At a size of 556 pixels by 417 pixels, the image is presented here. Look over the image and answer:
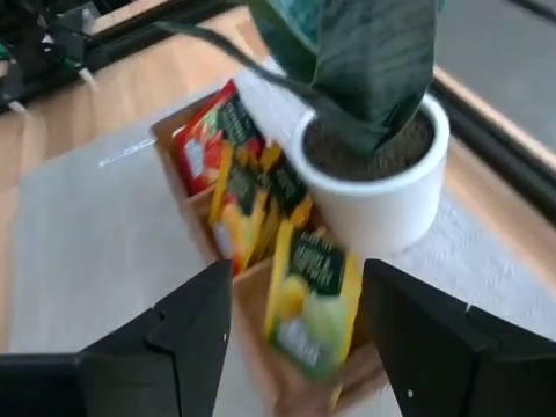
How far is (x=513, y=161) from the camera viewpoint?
0.262 metres

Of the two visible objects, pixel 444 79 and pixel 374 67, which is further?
pixel 444 79

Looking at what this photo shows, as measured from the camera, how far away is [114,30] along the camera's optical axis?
0.552 metres

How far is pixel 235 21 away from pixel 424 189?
0.414 metres

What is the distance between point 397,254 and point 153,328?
220 mm

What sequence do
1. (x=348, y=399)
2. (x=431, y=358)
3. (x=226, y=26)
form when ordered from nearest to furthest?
(x=431, y=358)
(x=348, y=399)
(x=226, y=26)

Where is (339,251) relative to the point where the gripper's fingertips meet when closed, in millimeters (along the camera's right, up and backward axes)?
(22, -2, -74)

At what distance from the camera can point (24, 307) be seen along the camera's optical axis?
30.6 centimetres

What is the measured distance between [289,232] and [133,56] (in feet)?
1.468

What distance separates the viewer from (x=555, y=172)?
247 millimetres

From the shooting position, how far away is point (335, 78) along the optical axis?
0.164 meters

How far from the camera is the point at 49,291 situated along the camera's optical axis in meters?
0.311

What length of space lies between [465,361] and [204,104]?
28.1cm

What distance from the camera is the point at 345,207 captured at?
0.220m

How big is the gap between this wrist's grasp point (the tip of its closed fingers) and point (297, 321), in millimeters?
86

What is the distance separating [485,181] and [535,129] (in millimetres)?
1301

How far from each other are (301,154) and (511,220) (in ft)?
0.488

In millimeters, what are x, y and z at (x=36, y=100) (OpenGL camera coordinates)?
(-346, 155, -523)

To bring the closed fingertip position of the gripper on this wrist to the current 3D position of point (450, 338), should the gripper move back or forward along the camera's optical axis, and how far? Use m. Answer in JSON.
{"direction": "back", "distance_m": 0.044}

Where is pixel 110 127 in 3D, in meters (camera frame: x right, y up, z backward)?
(-0.197, 0.095, -0.435)

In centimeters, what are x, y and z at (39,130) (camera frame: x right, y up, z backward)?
(-30.7, 10.1, -47.2)

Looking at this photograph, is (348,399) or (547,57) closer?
(348,399)

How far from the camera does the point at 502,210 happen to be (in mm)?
259

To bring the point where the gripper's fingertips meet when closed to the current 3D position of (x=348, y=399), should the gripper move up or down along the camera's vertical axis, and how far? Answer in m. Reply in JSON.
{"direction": "down", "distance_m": 0.081}

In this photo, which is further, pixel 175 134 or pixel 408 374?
pixel 175 134

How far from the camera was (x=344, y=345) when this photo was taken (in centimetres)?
17.3

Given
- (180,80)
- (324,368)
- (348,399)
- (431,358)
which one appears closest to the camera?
(431,358)
